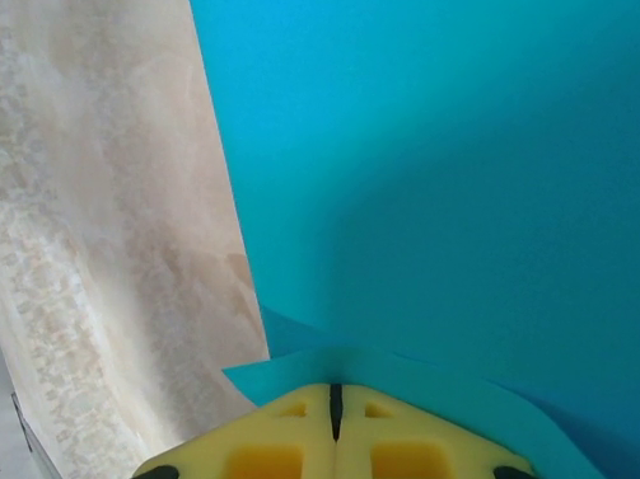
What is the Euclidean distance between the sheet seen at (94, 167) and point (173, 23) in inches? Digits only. 3.0
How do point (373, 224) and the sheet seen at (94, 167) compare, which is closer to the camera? point (373, 224)
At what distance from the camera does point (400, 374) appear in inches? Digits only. 3.2
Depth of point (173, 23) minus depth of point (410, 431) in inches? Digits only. 1.1
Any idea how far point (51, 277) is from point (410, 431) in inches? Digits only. 9.3
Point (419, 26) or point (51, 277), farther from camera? point (51, 277)
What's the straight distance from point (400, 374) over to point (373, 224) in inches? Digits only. 1.0
